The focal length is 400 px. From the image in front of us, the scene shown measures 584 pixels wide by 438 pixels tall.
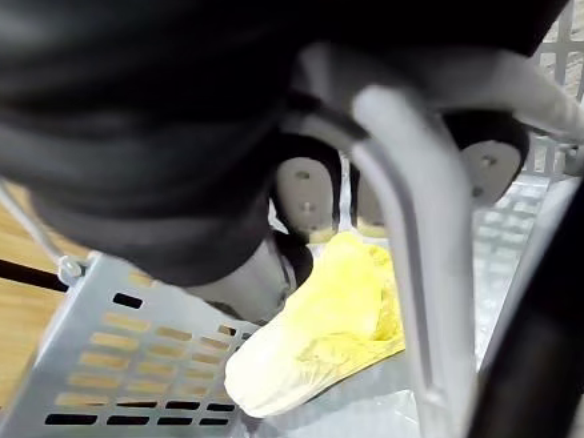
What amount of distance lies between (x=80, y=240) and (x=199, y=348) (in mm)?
273

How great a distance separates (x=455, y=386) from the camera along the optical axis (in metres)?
0.077

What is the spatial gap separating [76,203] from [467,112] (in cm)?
7.0

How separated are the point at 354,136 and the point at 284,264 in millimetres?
52

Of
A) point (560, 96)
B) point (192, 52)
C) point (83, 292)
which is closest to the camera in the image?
point (192, 52)

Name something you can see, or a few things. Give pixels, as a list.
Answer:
- pale yellow cabbage [320,329]

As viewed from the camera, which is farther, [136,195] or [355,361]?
[355,361]

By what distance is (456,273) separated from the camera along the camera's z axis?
0.221ft

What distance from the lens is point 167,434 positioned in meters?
0.319

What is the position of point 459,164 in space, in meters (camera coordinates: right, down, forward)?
(0.026, -0.009, 0.063)

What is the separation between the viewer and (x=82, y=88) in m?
0.051

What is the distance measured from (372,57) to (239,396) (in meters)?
0.296

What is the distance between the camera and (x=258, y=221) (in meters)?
0.084

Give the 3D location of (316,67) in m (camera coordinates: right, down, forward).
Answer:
(0.004, -0.023, 0.062)

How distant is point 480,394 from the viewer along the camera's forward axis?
57mm

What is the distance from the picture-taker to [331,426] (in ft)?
1.020

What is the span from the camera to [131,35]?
0.159 feet
